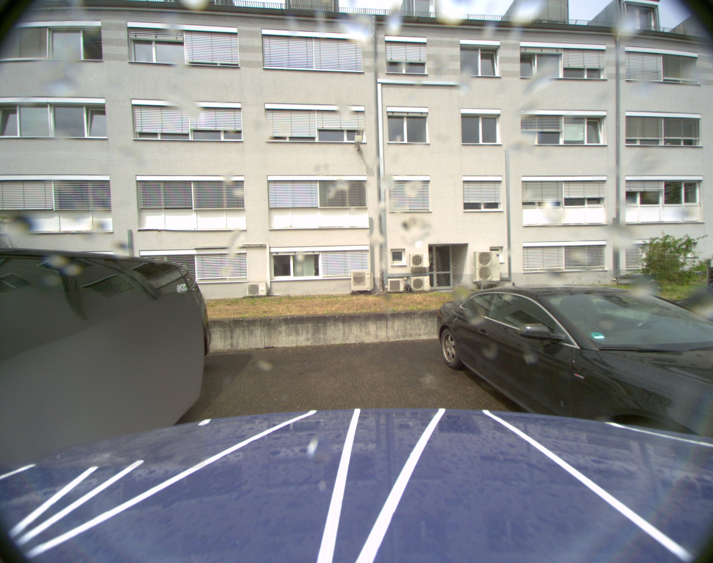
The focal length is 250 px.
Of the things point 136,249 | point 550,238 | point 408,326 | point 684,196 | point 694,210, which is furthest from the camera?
point 684,196

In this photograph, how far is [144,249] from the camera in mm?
10249

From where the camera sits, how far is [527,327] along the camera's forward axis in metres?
3.93

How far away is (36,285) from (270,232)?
351 inches

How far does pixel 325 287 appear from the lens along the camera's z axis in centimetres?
1091

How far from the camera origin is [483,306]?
3.42 meters

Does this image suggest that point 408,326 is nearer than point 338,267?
Yes

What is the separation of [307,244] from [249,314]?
462 centimetres

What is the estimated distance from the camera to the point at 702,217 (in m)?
12.4

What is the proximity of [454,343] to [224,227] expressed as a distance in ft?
34.2

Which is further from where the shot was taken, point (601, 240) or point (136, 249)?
point (601, 240)

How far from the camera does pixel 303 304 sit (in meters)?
9.08

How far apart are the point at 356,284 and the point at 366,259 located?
1352mm

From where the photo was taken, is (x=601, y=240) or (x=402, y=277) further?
(x=601, y=240)

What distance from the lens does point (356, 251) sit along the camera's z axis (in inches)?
432

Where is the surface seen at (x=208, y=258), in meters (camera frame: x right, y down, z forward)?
(-6.46, -1.11, 10.79)

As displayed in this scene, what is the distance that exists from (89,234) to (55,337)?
1198cm

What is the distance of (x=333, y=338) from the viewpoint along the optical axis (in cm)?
551

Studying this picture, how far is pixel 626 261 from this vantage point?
40.0 feet

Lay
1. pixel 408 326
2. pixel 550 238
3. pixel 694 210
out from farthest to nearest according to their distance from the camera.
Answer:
pixel 694 210 → pixel 550 238 → pixel 408 326

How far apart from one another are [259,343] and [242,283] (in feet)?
20.5

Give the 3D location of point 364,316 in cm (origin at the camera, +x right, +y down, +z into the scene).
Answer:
(16, 79, 619)

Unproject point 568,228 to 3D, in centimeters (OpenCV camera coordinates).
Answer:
(992, -264, 1181)
